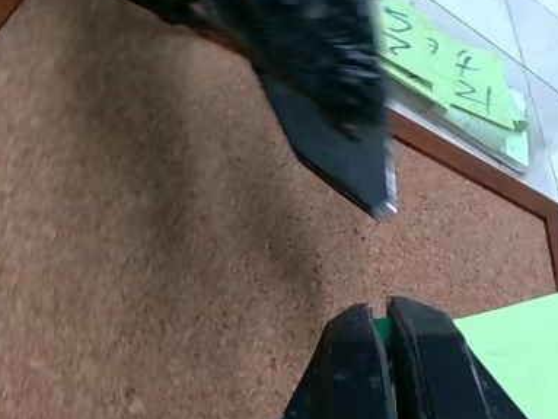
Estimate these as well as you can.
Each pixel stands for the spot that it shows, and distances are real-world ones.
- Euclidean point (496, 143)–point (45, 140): 23.5 centimeters.
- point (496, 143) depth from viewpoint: 31.6 centimeters.
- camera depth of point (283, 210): 21.2 centimeters.
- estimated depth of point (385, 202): 14.8 centimeters.
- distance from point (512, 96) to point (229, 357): 22.0 centimeters.
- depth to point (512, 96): 30.2 centimeters.
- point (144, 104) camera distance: 21.0 centimeters.
